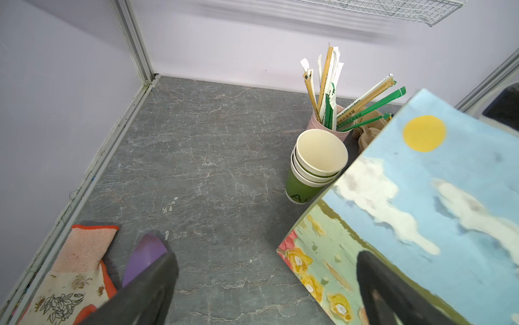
Getting the TCP in line with the glove at (76,267) takes 29 centimetres to the left and 18 centimetres down.
From the fingertips, the distance to the bag at (421,210) comes to 16 centimetres.
Only counting the approach direction, the glove at (76,267) is forward of the fingertip plane by 13 centimetres.
